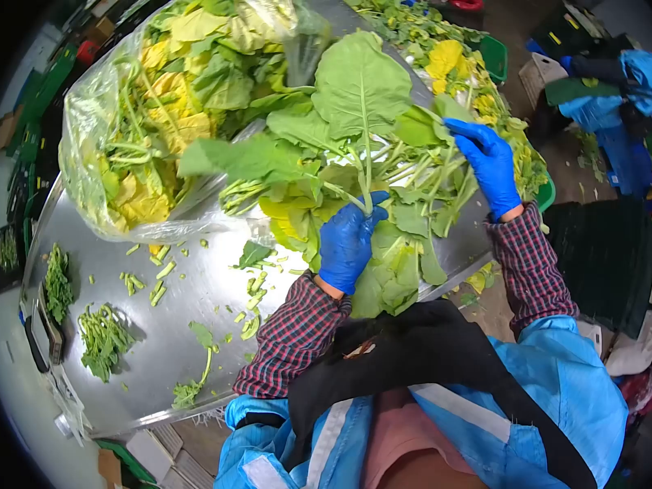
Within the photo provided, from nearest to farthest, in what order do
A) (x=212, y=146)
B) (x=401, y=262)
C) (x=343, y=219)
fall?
1. (x=212, y=146)
2. (x=343, y=219)
3. (x=401, y=262)

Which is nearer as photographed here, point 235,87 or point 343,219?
point 343,219

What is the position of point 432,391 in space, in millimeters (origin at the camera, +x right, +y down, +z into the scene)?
(81, 117, 162)

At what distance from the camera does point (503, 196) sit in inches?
10.10

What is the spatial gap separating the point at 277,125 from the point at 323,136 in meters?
0.048

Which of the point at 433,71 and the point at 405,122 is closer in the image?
the point at 405,122

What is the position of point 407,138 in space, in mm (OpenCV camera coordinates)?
(177, -238, 504)

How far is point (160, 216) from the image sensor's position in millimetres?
429

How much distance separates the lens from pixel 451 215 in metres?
0.491

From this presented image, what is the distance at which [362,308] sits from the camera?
479 mm

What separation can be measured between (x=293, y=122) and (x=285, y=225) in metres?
0.253

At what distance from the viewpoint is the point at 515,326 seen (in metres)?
0.296

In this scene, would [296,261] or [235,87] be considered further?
[296,261]

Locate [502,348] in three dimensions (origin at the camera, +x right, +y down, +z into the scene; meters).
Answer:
(0.207, 0.125, 0.225)

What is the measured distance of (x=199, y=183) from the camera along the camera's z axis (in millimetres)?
501

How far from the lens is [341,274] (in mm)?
316

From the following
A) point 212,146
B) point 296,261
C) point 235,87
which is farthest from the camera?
point 296,261

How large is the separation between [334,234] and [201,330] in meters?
0.472

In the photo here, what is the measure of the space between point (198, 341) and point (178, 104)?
55.2 centimetres

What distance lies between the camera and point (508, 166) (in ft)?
0.796

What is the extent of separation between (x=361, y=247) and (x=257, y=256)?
28.8 cm

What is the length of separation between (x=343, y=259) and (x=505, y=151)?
25.2cm

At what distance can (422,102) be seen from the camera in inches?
21.44
